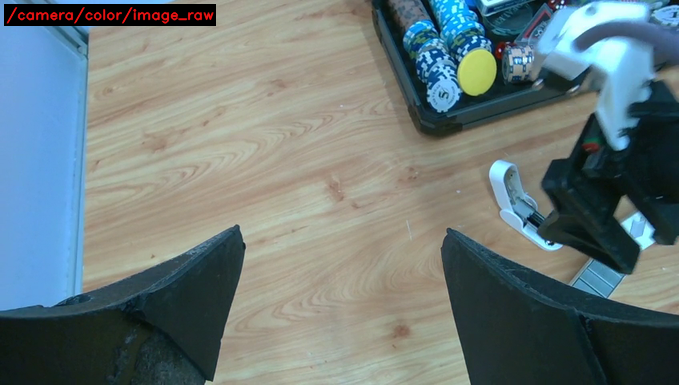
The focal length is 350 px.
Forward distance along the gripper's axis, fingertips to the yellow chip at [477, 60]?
27.7 centimeters.
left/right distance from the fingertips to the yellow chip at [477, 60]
14.7 centimeters right.
